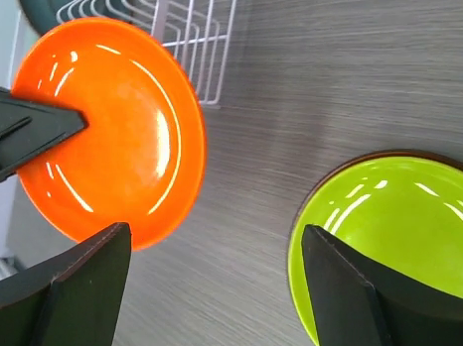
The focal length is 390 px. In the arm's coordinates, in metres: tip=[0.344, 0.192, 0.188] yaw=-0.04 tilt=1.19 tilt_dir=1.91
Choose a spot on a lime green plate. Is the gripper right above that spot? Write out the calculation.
Lime green plate: pixel (413, 213)
Where the gripper would land: (376, 240)
Offset right in the image ≈ 0.026 m
Offset up in the image ≈ 0.016 m
Image right, in the arm's axes = (cos(yaw), sin(yaw)) = (cos(-0.04), sin(-0.04)) = (0.999, -0.040)
Image up, in the arm's axes = (-sin(yaw), cos(yaw)) = (0.040, 0.999)
Move = offset right × image right + offset up × image up = 0.026 × (0.999, -0.040) + 0.016 × (0.040, 0.999) = (0.027, 0.015) m
New position = tip + move = (0.344, 0.192) + (0.027, 0.015) = (0.371, 0.207) m
Length of the move = √(0.027² + 0.015²) = 0.031 m
Lined up (within 0.02 m)? 0.031 ≥ 0.02, so no
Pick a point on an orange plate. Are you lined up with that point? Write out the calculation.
Orange plate: pixel (133, 169)
Where the gripper would land: (376, 240)
Offset right in the image ≈ -0.121 m
Offset up in the image ≈ 0.047 m
Image right, in the arm's axes = (cos(yaw), sin(yaw)) = (cos(-0.04), sin(-0.04)) = (0.999, -0.040)
Image up, in the arm's axes = (-sin(yaw), cos(yaw)) = (0.040, 0.999)
Move = offset right × image right + offset up × image up = -0.121 × (0.999, -0.040) + 0.047 × (0.040, 0.999) = (-0.119, 0.052) m
New position = tip + move = (0.344, 0.192) + (-0.119, 0.052) = (0.225, 0.244) m
Length of the move = √((-0.119)² + 0.052²) = 0.130 m
Lined up (within 0.02 m)? 0.130 ≥ 0.02, so no
